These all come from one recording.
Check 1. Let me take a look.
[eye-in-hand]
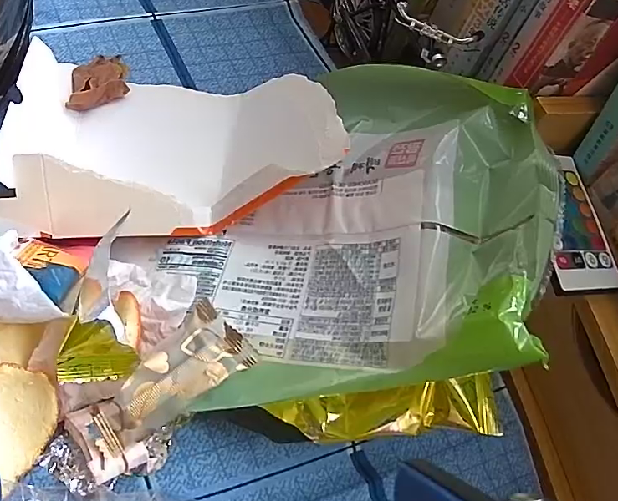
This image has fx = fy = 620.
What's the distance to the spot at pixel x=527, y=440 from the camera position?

approximately 34.9 cm

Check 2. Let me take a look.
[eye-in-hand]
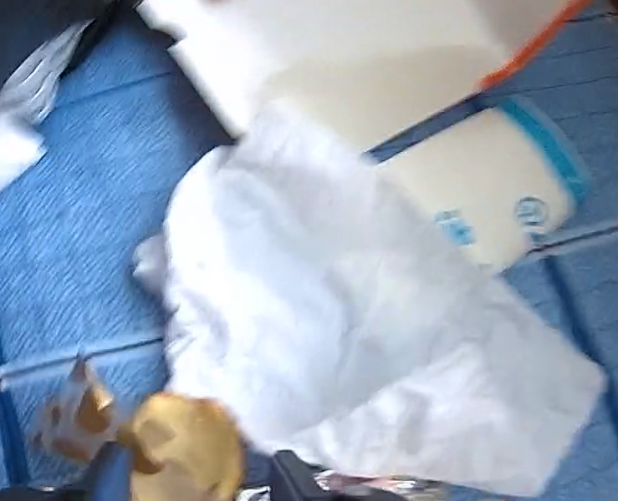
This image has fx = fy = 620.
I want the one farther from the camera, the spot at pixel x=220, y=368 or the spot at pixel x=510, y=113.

the spot at pixel x=510, y=113

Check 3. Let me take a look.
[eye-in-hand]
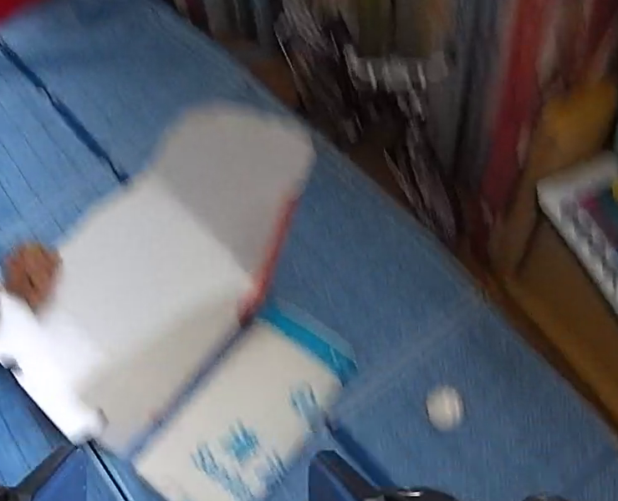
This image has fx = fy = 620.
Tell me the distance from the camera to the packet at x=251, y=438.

approximately 29.3 cm

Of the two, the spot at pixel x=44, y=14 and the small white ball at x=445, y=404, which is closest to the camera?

the small white ball at x=445, y=404

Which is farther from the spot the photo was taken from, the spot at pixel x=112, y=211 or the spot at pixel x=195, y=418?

the spot at pixel x=112, y=211

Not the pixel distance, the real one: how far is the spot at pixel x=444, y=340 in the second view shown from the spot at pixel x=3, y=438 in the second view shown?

approximately 15.5 cm

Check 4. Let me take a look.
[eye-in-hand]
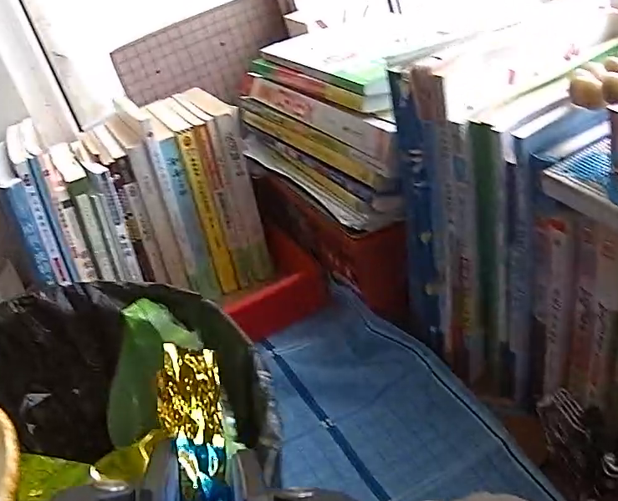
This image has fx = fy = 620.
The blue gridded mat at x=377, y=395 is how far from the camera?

approximately 55.6 cm

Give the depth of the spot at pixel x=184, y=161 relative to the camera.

approximately 65.4 cm

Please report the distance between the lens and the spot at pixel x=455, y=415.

approximately 51.5 cm

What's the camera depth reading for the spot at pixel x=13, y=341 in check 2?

approximately 19.9 cm

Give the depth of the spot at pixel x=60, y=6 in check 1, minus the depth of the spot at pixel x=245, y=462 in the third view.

11.8 cm

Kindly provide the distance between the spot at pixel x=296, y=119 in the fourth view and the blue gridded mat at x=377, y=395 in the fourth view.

approximately 27.3 cm

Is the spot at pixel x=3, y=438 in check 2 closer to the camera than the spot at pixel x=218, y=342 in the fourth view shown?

yes

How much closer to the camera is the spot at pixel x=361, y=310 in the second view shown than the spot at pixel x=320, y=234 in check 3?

14.9 cm

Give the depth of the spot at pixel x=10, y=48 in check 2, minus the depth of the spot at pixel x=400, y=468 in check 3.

-11.7 cm

